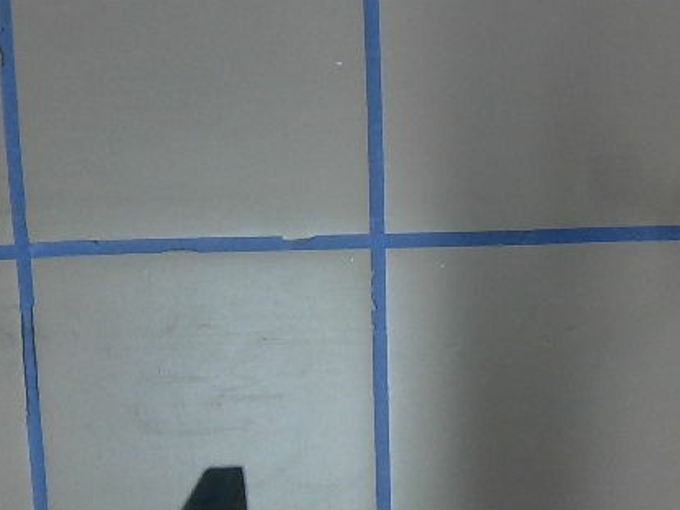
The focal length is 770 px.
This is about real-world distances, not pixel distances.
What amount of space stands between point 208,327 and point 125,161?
12.2cm

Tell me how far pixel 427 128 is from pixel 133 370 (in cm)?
25.5

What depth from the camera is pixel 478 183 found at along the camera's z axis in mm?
495

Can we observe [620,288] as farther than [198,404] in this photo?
No

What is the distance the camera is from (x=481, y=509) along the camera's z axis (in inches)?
20.06

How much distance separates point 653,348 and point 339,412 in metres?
0.21

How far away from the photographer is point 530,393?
1.641 feet

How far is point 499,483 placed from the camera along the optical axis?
0.51 metres

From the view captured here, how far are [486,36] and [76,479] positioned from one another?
40.6cm

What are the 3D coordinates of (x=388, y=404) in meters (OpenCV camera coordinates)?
(0.032, 0.101, 0.512)

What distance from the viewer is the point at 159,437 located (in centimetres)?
53.2

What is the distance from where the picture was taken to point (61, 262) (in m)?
0.53

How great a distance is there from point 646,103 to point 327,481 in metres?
0.33

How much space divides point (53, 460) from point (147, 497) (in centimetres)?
7.0

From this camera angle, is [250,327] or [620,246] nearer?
[620,246]

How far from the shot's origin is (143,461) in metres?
0.54

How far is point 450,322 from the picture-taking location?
50.3 centimetres

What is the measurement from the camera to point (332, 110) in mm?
502

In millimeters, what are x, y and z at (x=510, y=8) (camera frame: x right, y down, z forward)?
(108, -156, 484)

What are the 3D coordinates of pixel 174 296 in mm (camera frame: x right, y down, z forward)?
(-110, 28, 524)

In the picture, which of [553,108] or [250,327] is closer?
[553,108]
